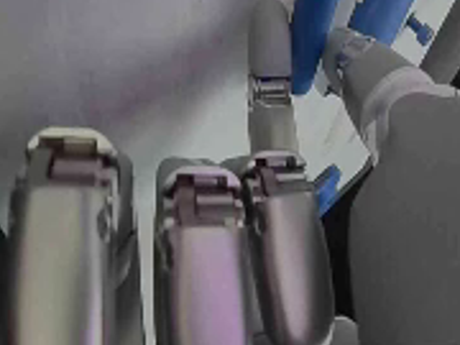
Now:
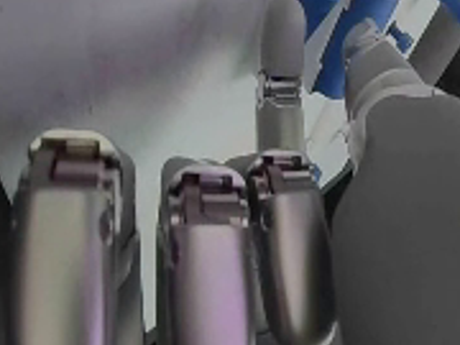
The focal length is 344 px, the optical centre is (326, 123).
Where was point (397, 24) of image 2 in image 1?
[416, 14]
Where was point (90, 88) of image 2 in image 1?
[77, 108]
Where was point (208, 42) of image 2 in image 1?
[207, 48]
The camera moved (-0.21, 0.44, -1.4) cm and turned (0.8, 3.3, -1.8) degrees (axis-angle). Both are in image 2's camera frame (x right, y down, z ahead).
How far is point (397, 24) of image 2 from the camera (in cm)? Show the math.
Match in image 1: (416, 14)
Lens distortion: too large to triangulate
Depth by eye ≈ 26.3 cm
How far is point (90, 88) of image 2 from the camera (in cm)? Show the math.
Match in image 1: (77, 108)
Lens distortion: too large to triangulate
Depth by eye ≈ 9.6 cm
